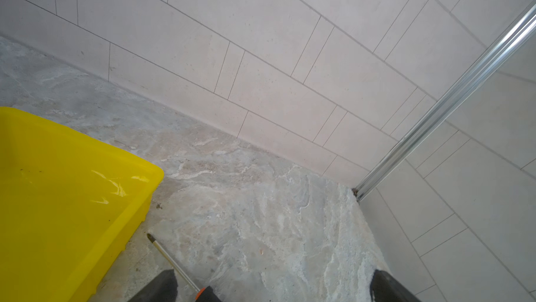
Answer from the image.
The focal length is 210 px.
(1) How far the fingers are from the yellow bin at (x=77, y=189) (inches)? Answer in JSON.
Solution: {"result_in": 12.6}
